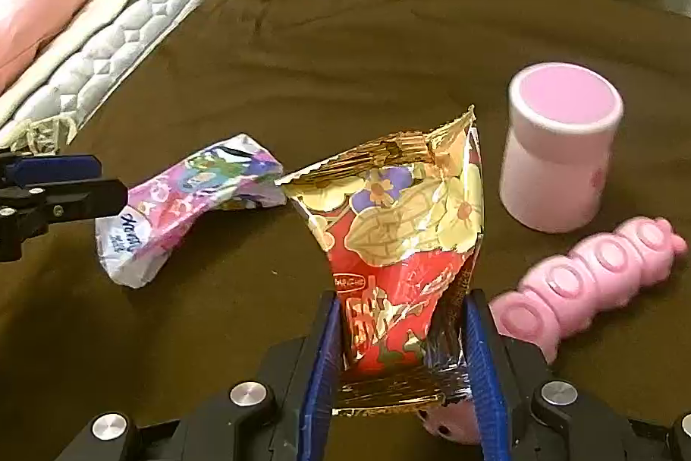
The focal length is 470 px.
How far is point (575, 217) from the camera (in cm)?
21.4
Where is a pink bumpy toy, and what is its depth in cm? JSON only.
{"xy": [606, 269], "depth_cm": 17.7}
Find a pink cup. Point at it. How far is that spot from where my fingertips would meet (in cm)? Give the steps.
Where the fingertips would meet: pixel (406, 316), depth ≈ 12.9 cm
Pink cup: pixel (563, 108), depth ≈ 18.7 cm
Forward = object depth - fingertip depth = 18.7 - 12.9 = 5.8 cm
Right of the fingertips ≈ 6.6 cm
Down from the fingertips ≈ -7.0 cm
Straight-line distance = √(forward² + right² + down²) = √(5.8² + 6.6² + (-7.0)²) = 11.2 cm
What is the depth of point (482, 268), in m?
0.21
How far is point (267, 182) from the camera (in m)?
0.24
